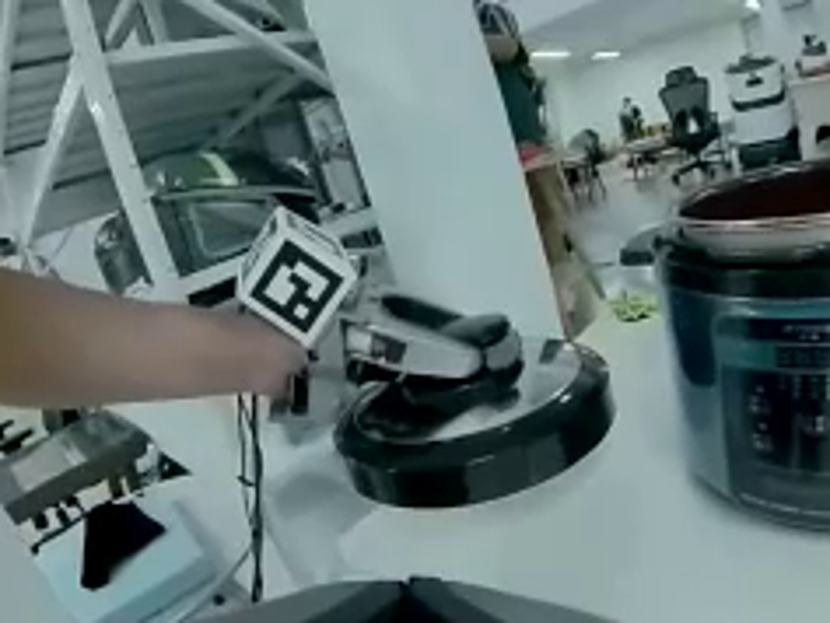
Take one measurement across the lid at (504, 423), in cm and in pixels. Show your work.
Physical size ~ 19.9 cm
Endpoints: (346, 465), (607, 396)
Size in the image = sqrt((607 - 346)**2 + (465 - 396)**2) = 270 px
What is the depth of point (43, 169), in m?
1.185
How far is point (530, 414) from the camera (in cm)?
36.4
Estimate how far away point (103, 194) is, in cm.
169.4
